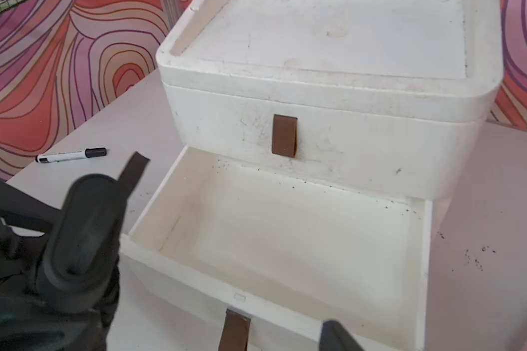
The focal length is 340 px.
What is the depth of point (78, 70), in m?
0.760
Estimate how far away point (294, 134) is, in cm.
28.6
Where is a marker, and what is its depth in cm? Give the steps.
Position in the image: (87, 153)
Opposite edges: (35, 160), (107, 151)
Apparent span = √((107 - 35)² + (160 - 151)²) = 73 px
True span ≈ 14.4 cm
Distance = focal length × true span / apparent span = 340 × 14.4 / 73 = 67.1 cm
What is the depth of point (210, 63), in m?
0.301
